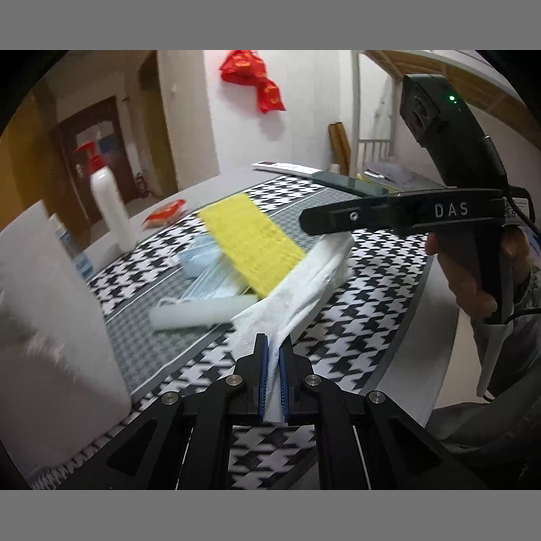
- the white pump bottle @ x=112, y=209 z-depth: 223 mm
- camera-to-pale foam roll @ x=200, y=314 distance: 172 mm
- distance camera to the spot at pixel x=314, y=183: 409 mm
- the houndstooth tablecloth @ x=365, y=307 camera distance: 183 mm
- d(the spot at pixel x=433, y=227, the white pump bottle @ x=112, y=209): 354 mm
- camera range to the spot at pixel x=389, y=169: 1226 mm
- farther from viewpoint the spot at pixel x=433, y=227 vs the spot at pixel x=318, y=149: the spot at pixel x=318, y=149
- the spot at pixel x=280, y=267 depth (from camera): 189 mm
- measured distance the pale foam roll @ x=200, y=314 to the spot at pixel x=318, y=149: 2179 mm
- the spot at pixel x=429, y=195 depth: 69 mm
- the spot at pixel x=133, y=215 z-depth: 2333 mm
